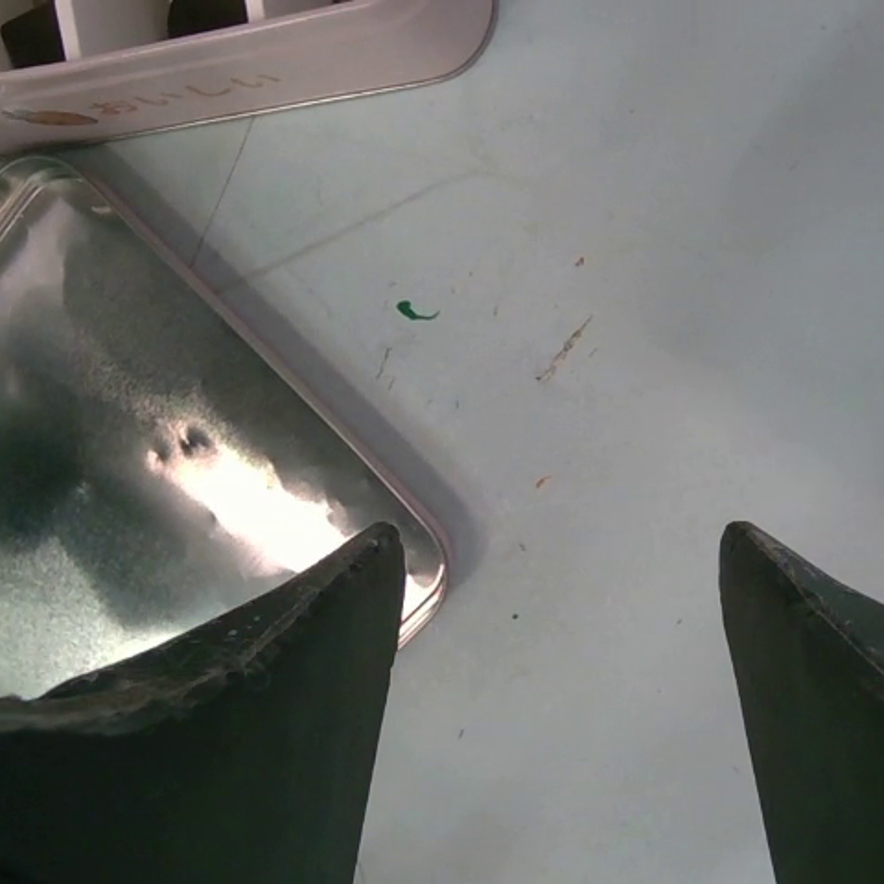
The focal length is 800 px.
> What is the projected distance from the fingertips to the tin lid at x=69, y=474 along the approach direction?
Around 0.076 meters
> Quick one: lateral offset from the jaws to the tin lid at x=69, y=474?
Left: 0.162 meters
